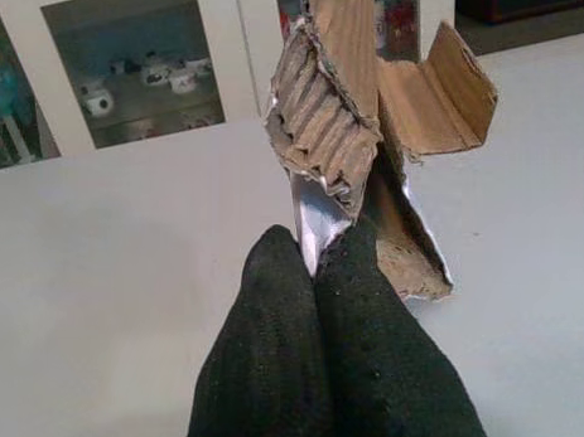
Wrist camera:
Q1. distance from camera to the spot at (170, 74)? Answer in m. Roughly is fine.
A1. 0.88

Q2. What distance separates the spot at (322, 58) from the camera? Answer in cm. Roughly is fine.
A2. 11

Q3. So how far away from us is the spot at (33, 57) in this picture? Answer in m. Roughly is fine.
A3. 0.80

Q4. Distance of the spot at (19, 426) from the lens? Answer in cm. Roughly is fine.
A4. 20

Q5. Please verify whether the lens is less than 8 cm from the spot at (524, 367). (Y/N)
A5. N

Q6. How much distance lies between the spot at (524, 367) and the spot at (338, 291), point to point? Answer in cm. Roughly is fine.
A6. 15

